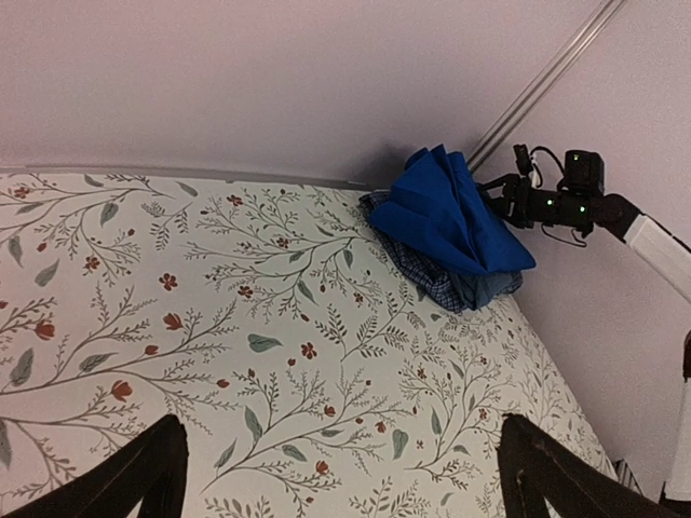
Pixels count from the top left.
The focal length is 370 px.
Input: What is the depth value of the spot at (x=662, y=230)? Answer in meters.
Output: 0.393 m
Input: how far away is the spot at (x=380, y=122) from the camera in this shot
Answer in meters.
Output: 0.526 m
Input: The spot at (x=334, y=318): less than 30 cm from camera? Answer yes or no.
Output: no
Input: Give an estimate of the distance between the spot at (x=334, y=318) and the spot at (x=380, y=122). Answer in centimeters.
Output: 30.9 cm
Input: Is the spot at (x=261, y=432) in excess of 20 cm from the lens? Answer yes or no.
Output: yes
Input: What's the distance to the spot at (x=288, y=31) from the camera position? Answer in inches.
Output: 13.1 in
